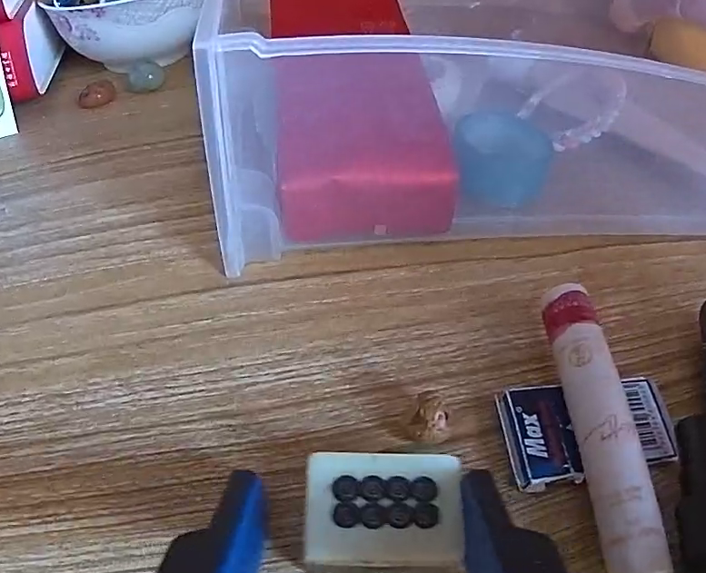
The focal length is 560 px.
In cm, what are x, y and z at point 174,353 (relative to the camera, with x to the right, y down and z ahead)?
(-5.0, 1.8, 15.1)

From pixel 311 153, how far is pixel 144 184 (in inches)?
3.52

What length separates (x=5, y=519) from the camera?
0.370 feet

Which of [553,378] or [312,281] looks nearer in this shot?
[553,378]

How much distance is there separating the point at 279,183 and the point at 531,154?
0.075 m

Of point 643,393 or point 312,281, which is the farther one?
point 312,281

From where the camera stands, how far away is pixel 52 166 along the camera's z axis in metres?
0.214

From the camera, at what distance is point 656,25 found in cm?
28.0

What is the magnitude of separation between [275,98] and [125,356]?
8.2 cm

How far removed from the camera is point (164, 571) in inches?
3.12

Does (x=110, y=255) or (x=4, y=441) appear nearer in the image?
(x=4, y=441)

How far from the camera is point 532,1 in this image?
26.7cm

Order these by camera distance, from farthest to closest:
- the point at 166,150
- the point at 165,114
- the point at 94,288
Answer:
the point at 165,114, the point at 166,150, the point at 94,288

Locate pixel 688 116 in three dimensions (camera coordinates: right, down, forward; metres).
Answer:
(0.107, -0.058, 0.151)

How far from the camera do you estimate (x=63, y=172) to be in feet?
0.690

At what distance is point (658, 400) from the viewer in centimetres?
13.9

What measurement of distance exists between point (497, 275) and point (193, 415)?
104 mm

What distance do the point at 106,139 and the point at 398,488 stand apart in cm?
20.0

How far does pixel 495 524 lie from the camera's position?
9.1 centimetres

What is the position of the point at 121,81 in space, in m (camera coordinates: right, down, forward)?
(-0.122, -0.111, 0.264)

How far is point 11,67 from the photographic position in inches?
8.58

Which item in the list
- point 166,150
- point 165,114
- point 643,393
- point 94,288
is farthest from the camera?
point 165,114

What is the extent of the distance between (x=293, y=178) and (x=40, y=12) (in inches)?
8.10
